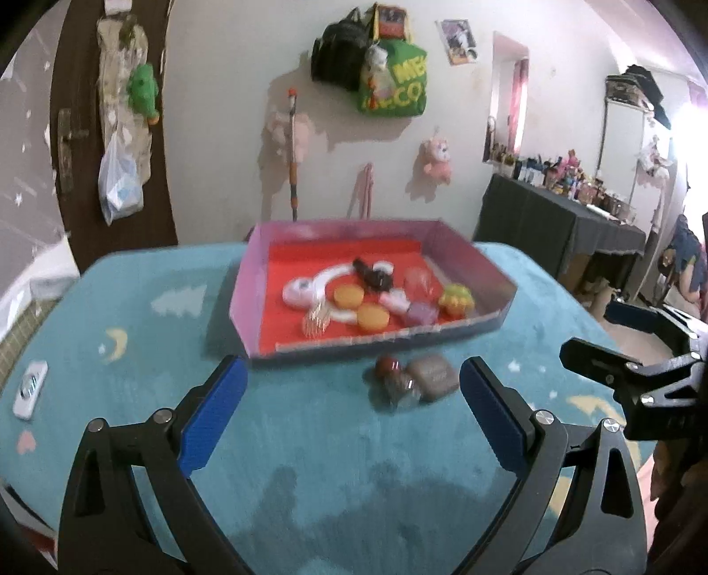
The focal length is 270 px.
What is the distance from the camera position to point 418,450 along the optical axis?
0.190 meters

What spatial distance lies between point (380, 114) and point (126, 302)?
1.175 meters

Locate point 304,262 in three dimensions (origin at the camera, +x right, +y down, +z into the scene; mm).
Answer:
(-75, -32, 427)

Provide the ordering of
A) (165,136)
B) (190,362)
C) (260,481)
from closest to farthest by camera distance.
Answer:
(260,481) < (190,362) < (165,136)

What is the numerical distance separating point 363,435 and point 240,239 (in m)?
1.376

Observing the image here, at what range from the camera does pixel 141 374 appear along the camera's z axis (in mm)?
221

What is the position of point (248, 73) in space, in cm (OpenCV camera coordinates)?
(-47.8, -96.6, 92.2)

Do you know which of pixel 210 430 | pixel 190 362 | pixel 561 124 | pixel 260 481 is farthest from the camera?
pixel 561 124

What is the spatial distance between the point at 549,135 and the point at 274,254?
1958mm

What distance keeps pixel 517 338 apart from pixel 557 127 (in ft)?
6.319

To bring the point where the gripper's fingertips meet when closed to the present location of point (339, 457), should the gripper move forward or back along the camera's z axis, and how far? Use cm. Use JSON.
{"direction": "forward", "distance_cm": 5.4}

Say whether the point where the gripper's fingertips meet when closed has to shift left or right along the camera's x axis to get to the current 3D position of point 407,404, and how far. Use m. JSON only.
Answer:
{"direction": "right", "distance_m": 0.049}

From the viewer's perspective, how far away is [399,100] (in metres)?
0.989

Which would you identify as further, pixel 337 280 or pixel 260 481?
pixel 337 280

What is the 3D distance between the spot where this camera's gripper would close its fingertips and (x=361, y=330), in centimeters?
17.8

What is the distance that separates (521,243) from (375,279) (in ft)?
3.996

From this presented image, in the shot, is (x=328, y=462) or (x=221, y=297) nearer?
(x=328, y=462)

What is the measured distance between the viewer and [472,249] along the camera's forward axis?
371 mm

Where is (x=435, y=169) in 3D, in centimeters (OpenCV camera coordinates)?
(42.1, -57.3, 125.5)

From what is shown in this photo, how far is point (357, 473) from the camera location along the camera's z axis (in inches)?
6.82

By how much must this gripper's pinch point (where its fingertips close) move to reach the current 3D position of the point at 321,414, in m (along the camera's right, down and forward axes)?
(-0.026, 0.080, 0.088)

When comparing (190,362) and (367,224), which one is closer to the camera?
(190,362)

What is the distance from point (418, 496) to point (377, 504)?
3.2 cm

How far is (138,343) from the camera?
25.6cm

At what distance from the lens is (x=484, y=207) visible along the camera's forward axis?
1.501 metres

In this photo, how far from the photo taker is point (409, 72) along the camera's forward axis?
2.949 ft

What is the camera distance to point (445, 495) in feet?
0.504
